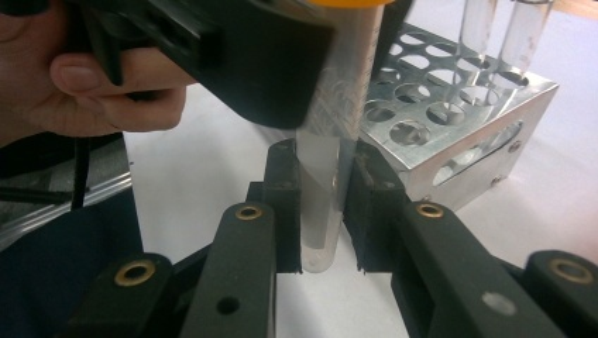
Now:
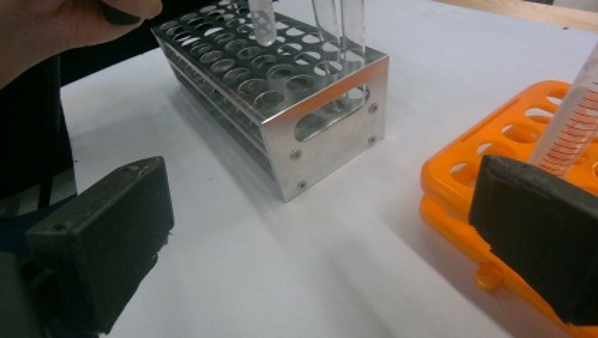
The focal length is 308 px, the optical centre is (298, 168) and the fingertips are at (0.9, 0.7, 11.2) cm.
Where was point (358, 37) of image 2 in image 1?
[522, 58]
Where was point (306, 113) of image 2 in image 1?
[454, 156]
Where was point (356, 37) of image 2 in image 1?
[518, 58]
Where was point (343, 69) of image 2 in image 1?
[499, 100]
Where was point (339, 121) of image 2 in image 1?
[476, 163]
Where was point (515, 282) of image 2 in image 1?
out of view
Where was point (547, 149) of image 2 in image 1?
out of view
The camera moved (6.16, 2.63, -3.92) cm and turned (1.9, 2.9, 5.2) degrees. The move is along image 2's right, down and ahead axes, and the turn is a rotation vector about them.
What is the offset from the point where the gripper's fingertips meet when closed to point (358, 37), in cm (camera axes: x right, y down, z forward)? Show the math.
Same point in image 1: (522, 58)
Lens distortion: small
Corrected for the turn = (522, 58) rotated by (-1.9, -2.9, -5.2) degrees = (487, 55)
Disparity in x = 487 - 358 = 129 px
Pixels from centre = 487 - 298 = 189 px
Depth = (focal length · move right - pixels from centre · move ahead) / disparity = (308 · 6.16 - 189 · (-3.92)) / 129 = (1897.28 - (-740.88)) / 129 = 2638.16 / 129 = 20.5 cm
Right of the camera = (x - centre x) · depth / focal length = (358 - 298) · 20.5 / 308 = 4.0 cm
Down from the camera = (y - centre y) · depth / focal length = (37 - 168) · 20.5 / 308 = -8.7 cm
Offset = (right, down, depth) - fingertips = (4.0, -8.7, 20.5) - (0.9, 0.7, 11.2) = (3.1, -9.4, 9.3) cm
Between the fingers? no
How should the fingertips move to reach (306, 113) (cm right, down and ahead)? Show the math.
Same point in image 1: (454, 156)
Lens distortion: small
Corrected for the turn = (454, 156) rotated by (-1.9, -2.9, -5.2) degrees = (433, 153)
Disparity in x = 433 - 306 = 127 px
Pixels from centre = 433 - 298 = 135 px
Depth = (focal length · move right - pixels from centre · move ahead) / disparity = (308 · 6.16 - 135 · (-3.92)) / 127 = (1897.28 - (-529.2)) / 127 = 2426.48 / 127 = 19.1 cm
Right of the camera = (x - centre x) · depth / focal length = (306 - 298) · 19.1 / 308 = 0.5 cm
Down from the camera = (y - centre y) · depth / focal length = (113 - 168) · 19.1 / 308 = -3.4 cm
Offset = (right, down, depth) - fingertips = (0.5, -3.4, 19.1) - (0.9, 0.7, 11.2) = (-0.4, -4.1, 7.9) cm
Between the fingers? no
